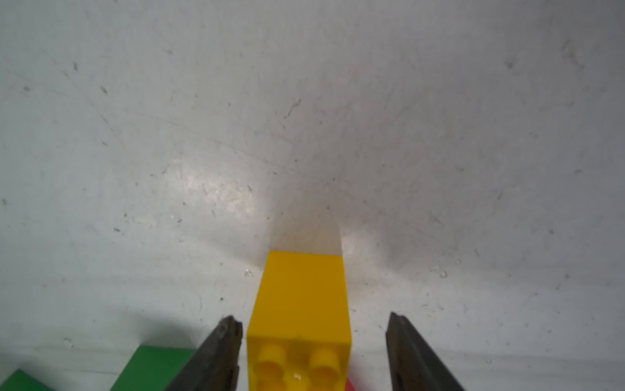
- Can you tell how far the spot at (285, 114) is from the camera (cm)? Number only.
= 8.8
- Is the distance from the camera to the yellow lego brick near (301, 312) greater than the distance to the spot at (537, 337)?
= no
- Q: distance between the yellow lego brick near (301, 312) and the spot at (285, 114) (cm)? Number only.
= 6.3
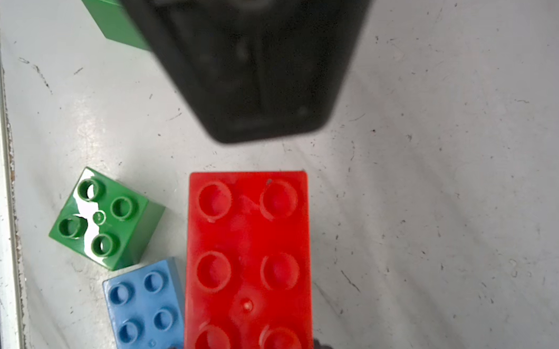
- Can you tell how far the long red brick near (249, 290) is from the camera (cm)? Number only.
= 8.8
- Is the distance from the camera to the spot at (484, 332) greater than the distance to the spot at (86, 174)?
= yes
- Q: distance between the spot at (523, 181) and the long red brick near (249, 290) (cm)? Number only.
= 19.5
